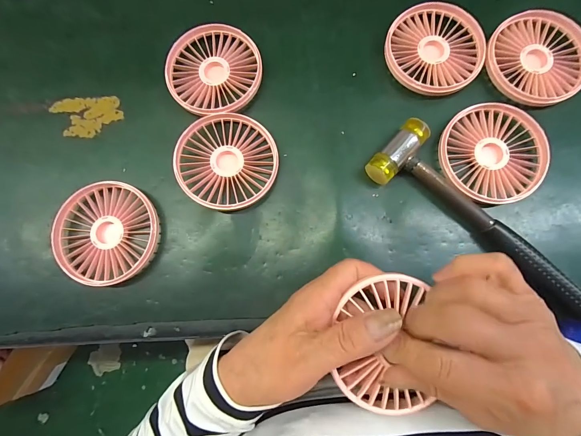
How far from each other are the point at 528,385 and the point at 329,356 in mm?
96

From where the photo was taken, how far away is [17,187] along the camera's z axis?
284 mm

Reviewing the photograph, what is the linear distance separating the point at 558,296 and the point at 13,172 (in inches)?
19.18

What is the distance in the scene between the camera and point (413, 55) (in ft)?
0.938

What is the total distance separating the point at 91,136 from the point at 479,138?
0.358 metres

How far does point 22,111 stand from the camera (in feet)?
0.977

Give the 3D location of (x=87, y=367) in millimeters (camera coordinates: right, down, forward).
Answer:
(-614, 453, 924)

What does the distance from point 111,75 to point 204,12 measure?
0.113 m

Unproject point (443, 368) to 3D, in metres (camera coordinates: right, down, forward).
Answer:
(0.081, 0.079, 0.162)

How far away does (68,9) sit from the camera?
0.316m

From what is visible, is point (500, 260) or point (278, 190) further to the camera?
point (278, 190)

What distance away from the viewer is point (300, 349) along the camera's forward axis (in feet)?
0.564

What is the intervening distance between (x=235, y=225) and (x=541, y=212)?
268mm

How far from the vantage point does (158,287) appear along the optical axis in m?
0.270

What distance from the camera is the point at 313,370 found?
0.560ft

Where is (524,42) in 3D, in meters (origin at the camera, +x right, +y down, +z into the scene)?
(0.216, -0.162, 0.283)

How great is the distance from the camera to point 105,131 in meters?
0.294

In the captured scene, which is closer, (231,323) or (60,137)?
(231,323)

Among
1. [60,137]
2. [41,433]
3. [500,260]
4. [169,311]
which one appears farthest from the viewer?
[41,433]

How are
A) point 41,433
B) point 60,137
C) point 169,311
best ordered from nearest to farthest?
point 169,311 < point 60,137 < point 41,433

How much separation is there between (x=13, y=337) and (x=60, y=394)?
0.888m

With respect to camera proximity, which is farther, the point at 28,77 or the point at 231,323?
the point at 28,77

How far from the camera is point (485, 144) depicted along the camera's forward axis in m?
0.271
